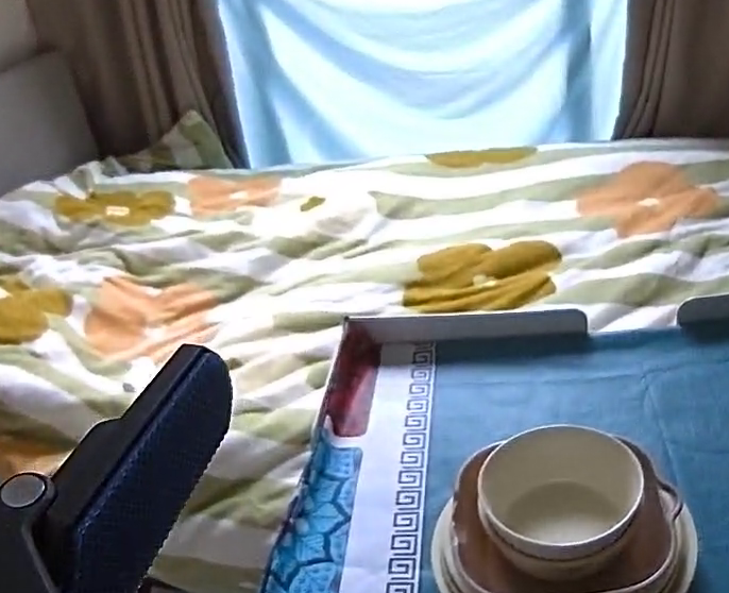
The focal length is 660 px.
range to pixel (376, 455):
63.4 centimetres
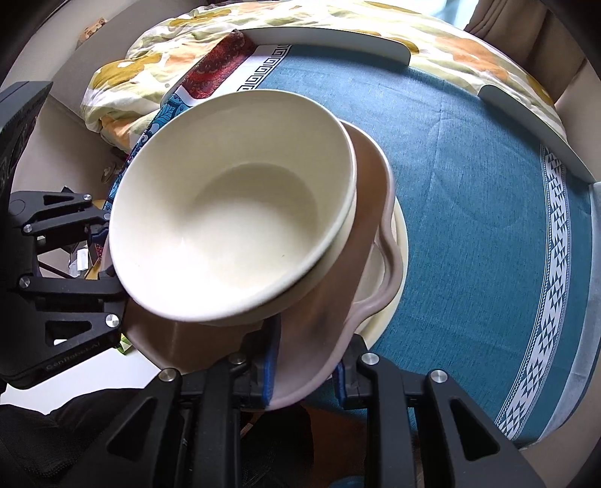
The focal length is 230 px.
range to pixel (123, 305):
7.7 centimetres
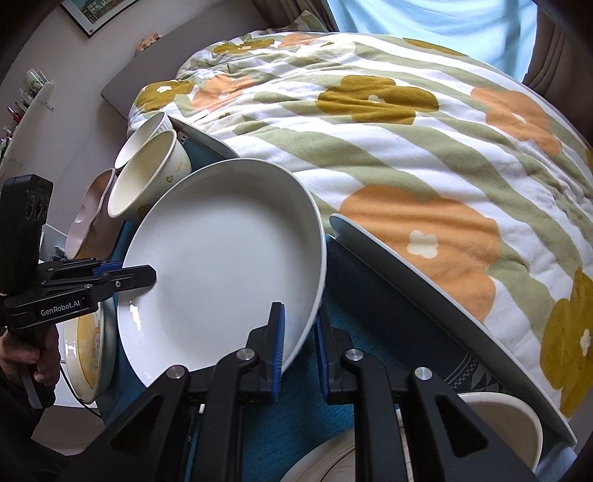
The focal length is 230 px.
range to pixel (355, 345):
11.7 centimetres
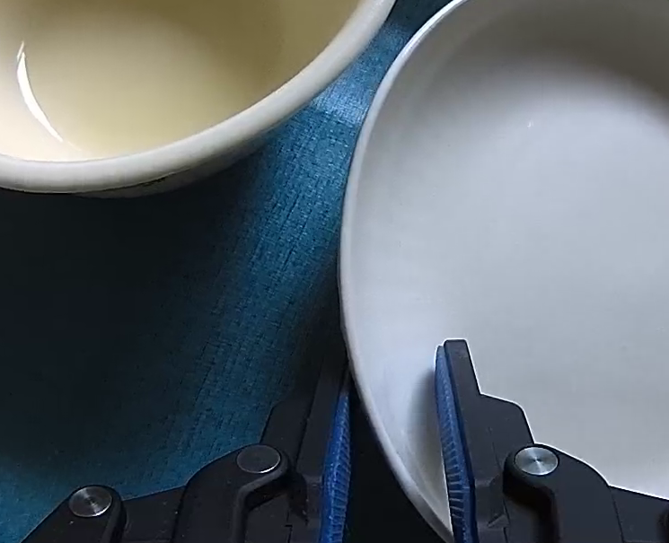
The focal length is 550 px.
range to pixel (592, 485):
6.9 centimetres
